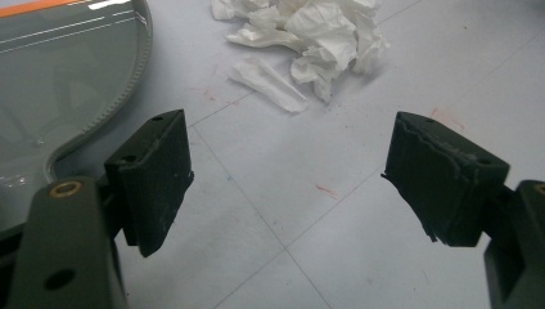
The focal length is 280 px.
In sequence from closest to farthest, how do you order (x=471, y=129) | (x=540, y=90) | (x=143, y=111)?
(x=143, y=111) → (x=471, y=129) → (x=540, y=90)

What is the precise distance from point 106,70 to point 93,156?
0.06 meters

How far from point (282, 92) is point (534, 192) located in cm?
14.2

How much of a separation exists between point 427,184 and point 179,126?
8.5 cm

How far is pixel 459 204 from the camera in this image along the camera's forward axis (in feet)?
0.25

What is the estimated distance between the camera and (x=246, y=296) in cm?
13.0

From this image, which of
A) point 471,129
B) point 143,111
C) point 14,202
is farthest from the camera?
point 471,129

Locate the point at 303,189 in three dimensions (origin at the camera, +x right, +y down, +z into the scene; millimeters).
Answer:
(19, 20, 158)

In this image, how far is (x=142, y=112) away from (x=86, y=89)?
0.04 meters

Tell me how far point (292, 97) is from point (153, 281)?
13.2 cm

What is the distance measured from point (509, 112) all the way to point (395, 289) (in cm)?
16.4

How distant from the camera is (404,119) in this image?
0.321 ft

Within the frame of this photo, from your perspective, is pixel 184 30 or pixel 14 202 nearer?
pixel 14 202

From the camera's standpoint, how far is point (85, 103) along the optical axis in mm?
165

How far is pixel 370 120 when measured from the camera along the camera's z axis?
186 mm

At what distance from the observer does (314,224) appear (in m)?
0.15

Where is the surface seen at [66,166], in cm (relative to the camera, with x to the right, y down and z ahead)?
(-10.9, 0.7, 14.6)

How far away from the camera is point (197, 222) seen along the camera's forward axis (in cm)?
14.2

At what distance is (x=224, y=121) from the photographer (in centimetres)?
17.2

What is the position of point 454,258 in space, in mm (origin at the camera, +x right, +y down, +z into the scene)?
(100, 57, 150)

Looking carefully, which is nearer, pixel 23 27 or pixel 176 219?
pixel 176 219

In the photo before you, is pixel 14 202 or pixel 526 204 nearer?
pixel 526 204

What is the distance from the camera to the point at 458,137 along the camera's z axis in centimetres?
8.7
